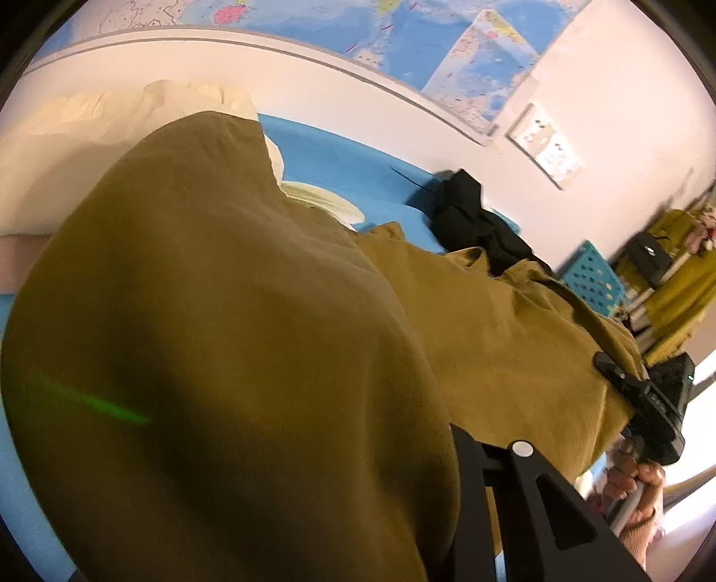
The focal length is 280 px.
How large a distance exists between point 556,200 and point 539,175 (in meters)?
0.114

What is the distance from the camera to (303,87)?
0.258 meters

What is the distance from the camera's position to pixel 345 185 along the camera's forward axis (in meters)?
0.335

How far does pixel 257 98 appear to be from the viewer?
256 millimetres

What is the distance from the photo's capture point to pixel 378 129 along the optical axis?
1.083ft

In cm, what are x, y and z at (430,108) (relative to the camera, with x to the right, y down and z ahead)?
(10.3, -28.0, 30.7)

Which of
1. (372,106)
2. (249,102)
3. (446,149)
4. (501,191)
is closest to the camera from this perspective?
(249,102)

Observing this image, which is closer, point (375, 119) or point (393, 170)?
point (375, 119)

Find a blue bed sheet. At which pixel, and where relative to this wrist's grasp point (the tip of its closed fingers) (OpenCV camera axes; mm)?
(339, 165), offset (-24, -226, 209)

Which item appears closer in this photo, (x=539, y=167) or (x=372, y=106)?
(x=372, y=106)

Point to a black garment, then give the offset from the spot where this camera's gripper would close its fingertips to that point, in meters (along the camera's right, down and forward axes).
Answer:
(474, 223), offset (0.160, -0.148, 0.212)

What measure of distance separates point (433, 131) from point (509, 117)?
0.466 feet

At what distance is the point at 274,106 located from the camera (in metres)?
0.273

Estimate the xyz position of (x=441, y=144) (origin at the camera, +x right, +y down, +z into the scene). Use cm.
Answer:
(13.0, -25.1, 36.2)

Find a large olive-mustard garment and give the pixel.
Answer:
(233, 358)

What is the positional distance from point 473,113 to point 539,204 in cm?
29.7

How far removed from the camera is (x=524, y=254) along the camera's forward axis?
0.396 m

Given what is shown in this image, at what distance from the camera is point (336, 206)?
0.292 meters

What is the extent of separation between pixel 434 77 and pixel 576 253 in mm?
735

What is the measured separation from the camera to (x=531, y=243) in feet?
1.974
